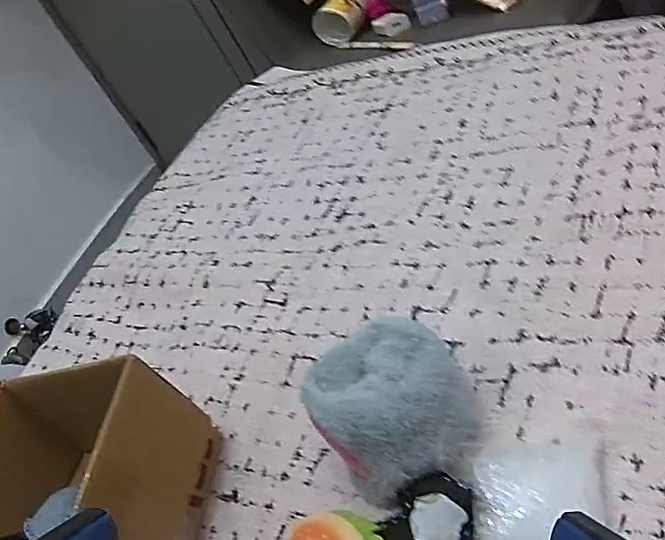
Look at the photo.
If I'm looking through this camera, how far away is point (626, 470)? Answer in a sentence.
The depth is 29.3 centimetres.
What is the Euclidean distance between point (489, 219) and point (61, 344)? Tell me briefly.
About 42.7 centimetres apart.
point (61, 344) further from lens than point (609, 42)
Yes
